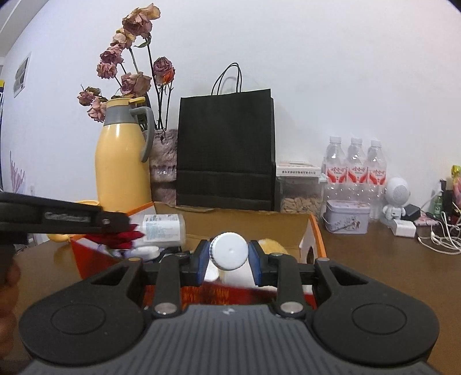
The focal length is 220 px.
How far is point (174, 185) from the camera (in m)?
0.596
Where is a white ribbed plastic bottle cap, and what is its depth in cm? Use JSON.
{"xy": [229, 254], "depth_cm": 12.3}
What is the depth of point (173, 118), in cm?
65.7
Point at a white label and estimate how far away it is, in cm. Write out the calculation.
Pixel: (163, 228)
Endpoints: (142, 228), (180, 227)
Span in pixels = sqrt((180 - 142)^2 + (228 - 227)^2) = 38 px
Real span ≈ 5.6 cm
Depth = focal length * real span / span in pixels = 220 * 5.6 / 38 = 32.4 cm
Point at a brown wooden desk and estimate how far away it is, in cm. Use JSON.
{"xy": [374, 253], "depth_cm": 33.7}
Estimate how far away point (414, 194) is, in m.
0.488
